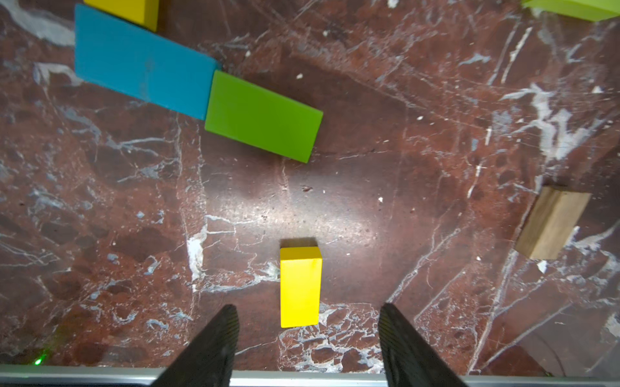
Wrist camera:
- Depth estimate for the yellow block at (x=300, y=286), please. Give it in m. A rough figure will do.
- It's roughly 0.16 m from the lens.
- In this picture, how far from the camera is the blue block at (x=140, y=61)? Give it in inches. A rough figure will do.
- Somewhere near 4 in.
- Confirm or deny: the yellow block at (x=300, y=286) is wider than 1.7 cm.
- yes
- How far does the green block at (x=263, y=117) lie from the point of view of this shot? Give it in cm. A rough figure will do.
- Maybe 12 cm.
